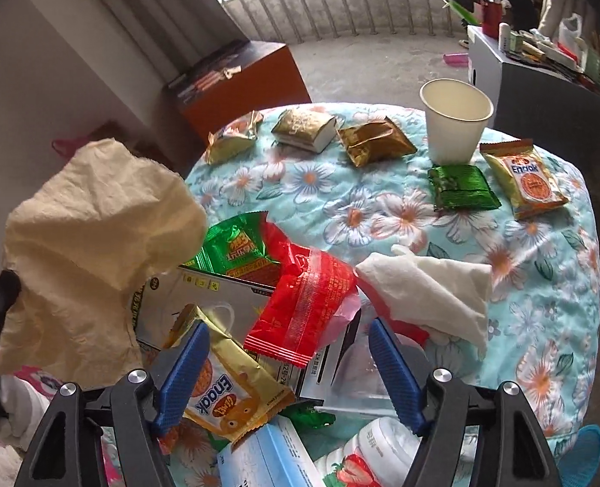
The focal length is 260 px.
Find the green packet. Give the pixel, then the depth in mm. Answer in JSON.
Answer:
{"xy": [460, 188], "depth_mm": 223}

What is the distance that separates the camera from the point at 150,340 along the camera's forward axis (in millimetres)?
192

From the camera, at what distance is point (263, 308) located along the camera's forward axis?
17.9 cm

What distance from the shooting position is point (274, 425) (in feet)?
0.541

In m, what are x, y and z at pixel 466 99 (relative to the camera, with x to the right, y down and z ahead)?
(0.165, -0.143, 0.193)

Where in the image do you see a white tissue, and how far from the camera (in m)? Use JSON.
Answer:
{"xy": [430, 287], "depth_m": 0.163}

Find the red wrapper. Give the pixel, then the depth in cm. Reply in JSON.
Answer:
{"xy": [307, 300], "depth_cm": 17.2}

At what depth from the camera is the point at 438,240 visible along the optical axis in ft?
0.712

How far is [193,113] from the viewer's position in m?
0.741

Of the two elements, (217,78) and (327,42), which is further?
(327,42)

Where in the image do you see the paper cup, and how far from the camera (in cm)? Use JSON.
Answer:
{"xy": [453, 122], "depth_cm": 19.3}

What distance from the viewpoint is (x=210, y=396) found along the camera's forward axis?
0.171 meters

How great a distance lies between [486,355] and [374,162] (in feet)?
0.744

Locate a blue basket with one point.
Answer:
[580, 462]

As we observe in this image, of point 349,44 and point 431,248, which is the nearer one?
point 431,248

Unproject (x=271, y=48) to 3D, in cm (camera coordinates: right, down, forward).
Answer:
(-9.2, -70.4, 75.7)

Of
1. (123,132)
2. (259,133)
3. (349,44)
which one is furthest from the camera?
(349,44)

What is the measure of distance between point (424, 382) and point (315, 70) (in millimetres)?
1776

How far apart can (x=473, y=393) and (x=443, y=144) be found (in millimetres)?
243

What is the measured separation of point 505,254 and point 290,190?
0.776ft

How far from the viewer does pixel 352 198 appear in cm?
26.8

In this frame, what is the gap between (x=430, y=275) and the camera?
0.166m

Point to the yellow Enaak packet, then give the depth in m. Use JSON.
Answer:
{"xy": [231, 398], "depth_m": 0.170}
